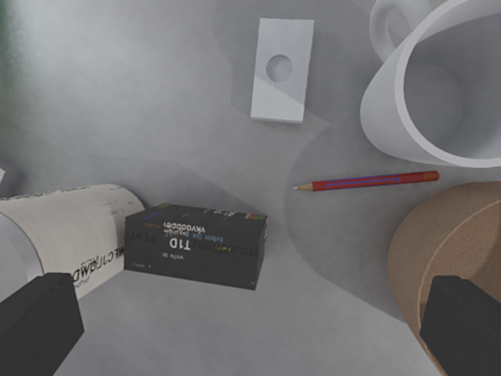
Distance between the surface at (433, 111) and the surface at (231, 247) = 17cm
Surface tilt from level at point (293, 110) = 0°
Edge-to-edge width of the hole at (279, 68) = 2cm
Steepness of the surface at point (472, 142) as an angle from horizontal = 87°
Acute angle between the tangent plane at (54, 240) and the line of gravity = 0°
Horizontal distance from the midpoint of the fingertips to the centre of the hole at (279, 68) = 11cm
